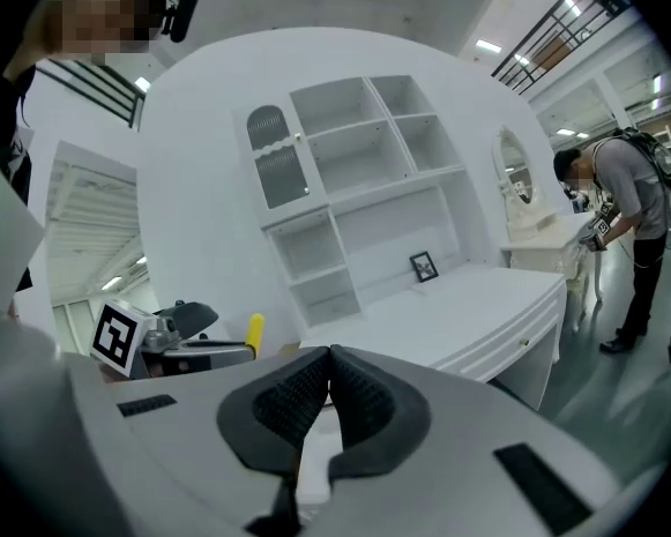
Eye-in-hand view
- is the camera less than 500 millimetres away from the spot at 350,228
- no
- The spot at 441,261 — depth? A rough figure will do. Reply in plain English.
- The spot at 441,261 lies at roughly 967 millimetres from the camera.
- farther from camera: the spot at 315,372 or the spot at 204,191? Reply in plain English.
- Of the spot at 315,372 and the spot at 204,191, the one sitting further away is the spot at 204,191.
- The spot at 195,120 is how far from the spot at 350,228? A rough figure will do. Reply in plain English.
- The segment joining the spot at 350,228 and the spot at 195,120 has a length of 1435 millimetres.
- What's the depth to the spot at 195,120? A rough figure will do. Reply in plain English.
- The spot at 195,120 is at a depth of 825 millimetres.
- How far is the spot at 193,161 from where the picture was taken? A rough figure will do. Reply in plain English.
- From the lens, the spot at 193,161 is about 866 millimetres away.
- What depth would a depth sensor at the camera report for the spot at 352,268? A rough figure will do. Reply in plain English.
- The spot at 352,268 has a depth from the camera of 962 millimetres.
